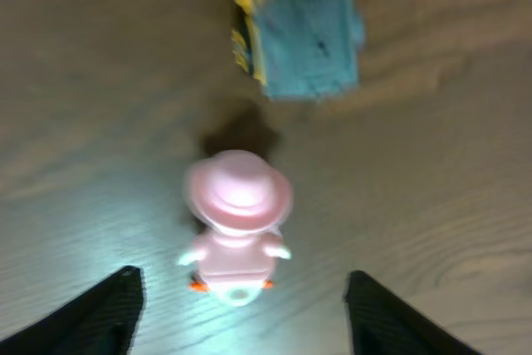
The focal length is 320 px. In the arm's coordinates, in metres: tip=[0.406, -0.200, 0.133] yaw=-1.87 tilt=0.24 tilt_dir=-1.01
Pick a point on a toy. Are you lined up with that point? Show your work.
Toy: pixel (239, 195)
Where the gripper would land: (216, 195)
Offset right in the picture: about 0.014 m
Offset up in the picture: about 0.000 m
Picture right, in the arm's axes = (cos(yaw), sin(yaw)) = (cos(-1.87), sin(-1.87)) = (-0.295, -0.956)
Picture up, in the arm's axes = (-sin(yaw), cos(yaw)) = (0.956, -0.295)
Move = offset right * picture right + offset up * picture up = 0.014 * (-0.295, -0.956) + 0.000 * (0.956, -0.295) = (-0.004, -0.013) m
Goal = tip + move = (0.406, -0.200) + (-0.004, -0.013) = (0.402, -0.213) m
Distance to move = sqrt((-0.004)^2 + (-0.013)^2) = 0.014 m
Lined up (within 0.02 m)? 0.014 < 0.02, so yes
